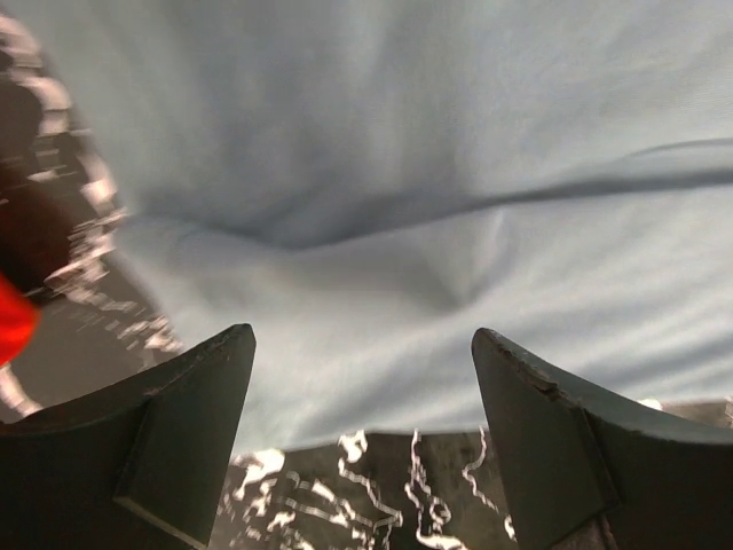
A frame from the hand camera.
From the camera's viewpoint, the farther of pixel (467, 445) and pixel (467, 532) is pixel (467, 532).
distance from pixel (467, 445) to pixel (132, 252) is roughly 17.9 centimetres
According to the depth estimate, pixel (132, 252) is 16.3 centimetres from the camera.
